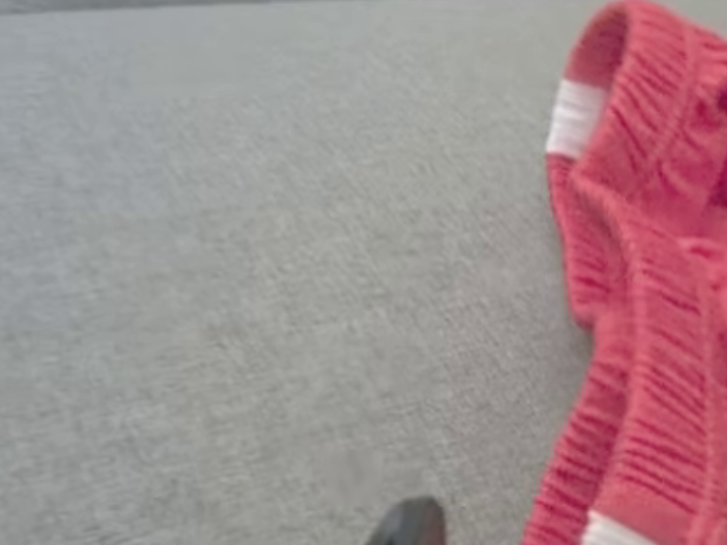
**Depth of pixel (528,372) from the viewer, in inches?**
7.4 in or so.

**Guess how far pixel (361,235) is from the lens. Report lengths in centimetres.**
Depth: 23.0 cm.

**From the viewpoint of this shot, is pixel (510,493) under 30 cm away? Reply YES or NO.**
YES

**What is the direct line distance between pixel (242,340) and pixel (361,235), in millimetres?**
~48 mm

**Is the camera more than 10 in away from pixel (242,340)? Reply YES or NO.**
NO

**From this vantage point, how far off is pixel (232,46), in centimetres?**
33.6 cm, roughly.

